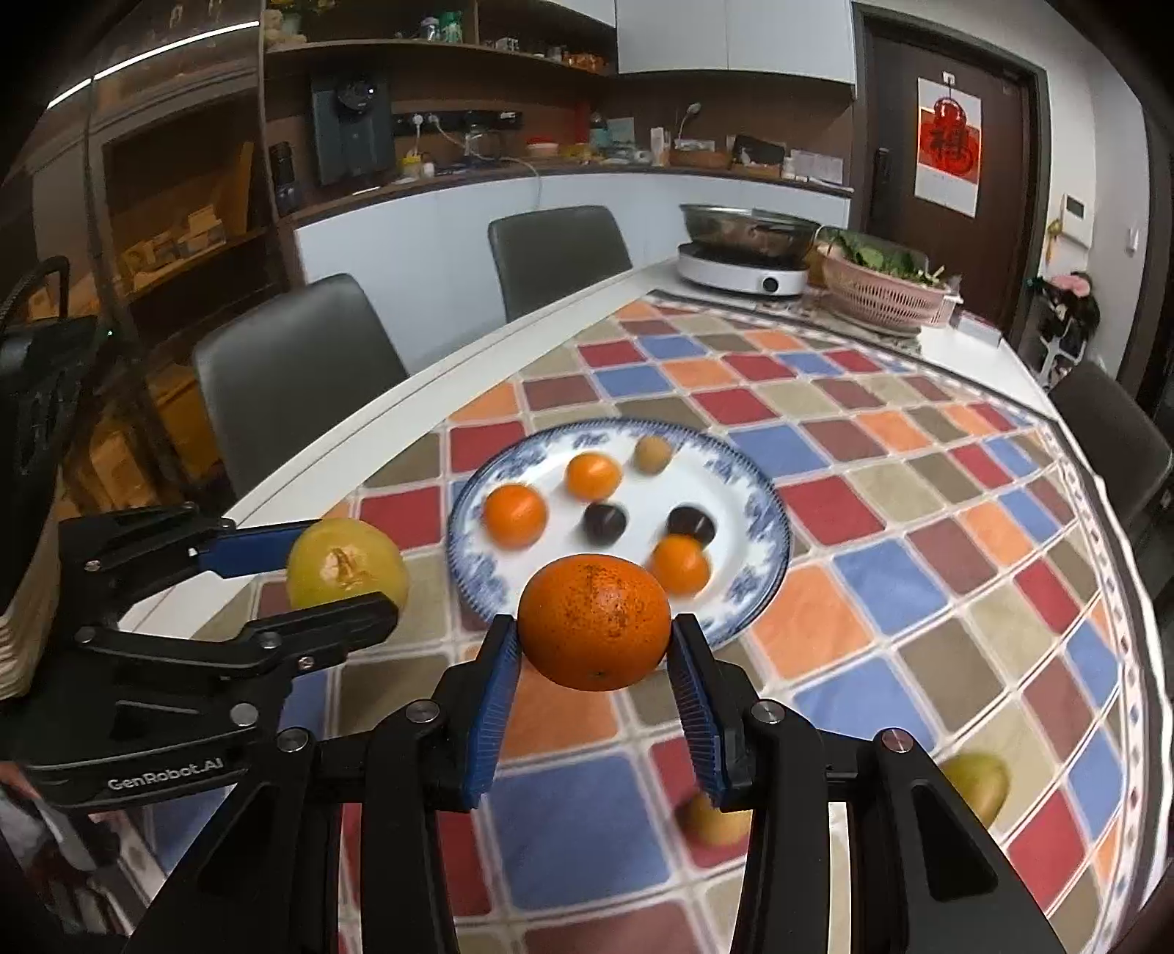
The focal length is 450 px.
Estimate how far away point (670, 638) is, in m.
0.11
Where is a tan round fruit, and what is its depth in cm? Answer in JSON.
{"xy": [340, 558], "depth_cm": 13.2}
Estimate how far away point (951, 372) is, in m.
0.51
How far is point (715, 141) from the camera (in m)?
1.54
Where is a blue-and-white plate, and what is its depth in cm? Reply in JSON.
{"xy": [711, 475], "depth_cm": 32.0}
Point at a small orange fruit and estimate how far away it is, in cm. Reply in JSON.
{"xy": [593, 614], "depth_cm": 10.5}
